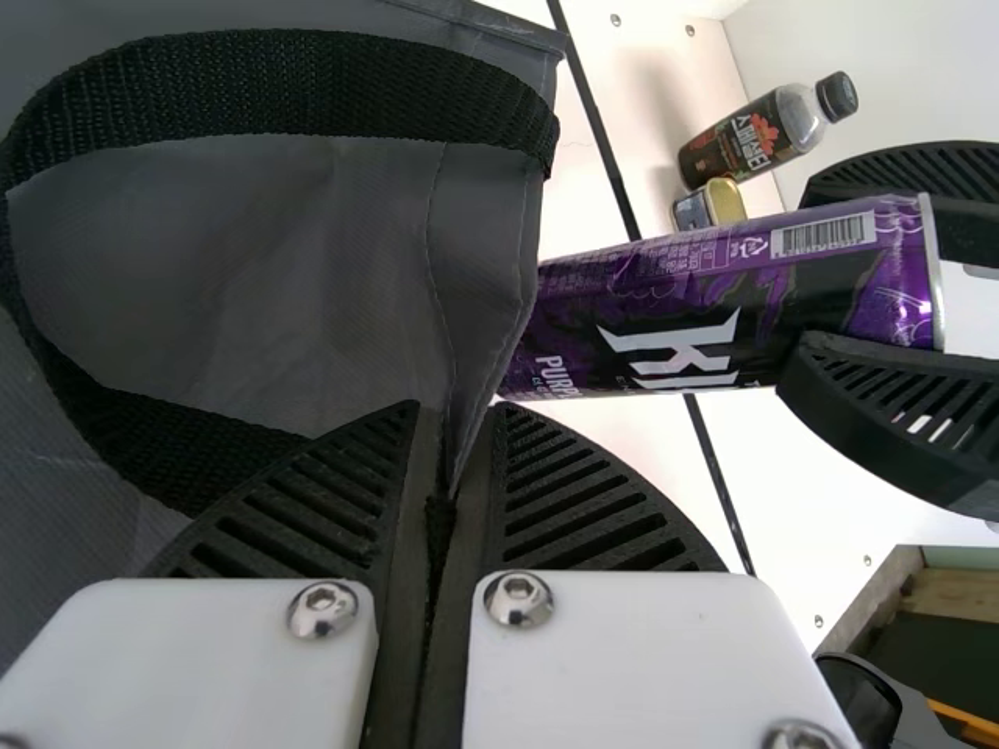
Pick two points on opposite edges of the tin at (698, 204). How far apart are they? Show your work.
True size ≈ 6.4 cm
Opposite edges: (674, 208), (742, 198)
Apparent size = √((742 − 674)² + (208 − 198)²) = 69 px
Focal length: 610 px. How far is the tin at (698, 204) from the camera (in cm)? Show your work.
Distance from the camera = focal length × true size ÷ apparent size = 610 × 6.4 ÷ 69 = 56.6 cm
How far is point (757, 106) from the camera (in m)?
0.555
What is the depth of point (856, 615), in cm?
186.0
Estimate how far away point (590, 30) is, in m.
0.598
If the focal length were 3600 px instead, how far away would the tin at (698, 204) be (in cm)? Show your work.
Distance from the camera = focal length × true size ÷ apparent size = 3600 × 6.4 ÷ 69 = 333.9 cm
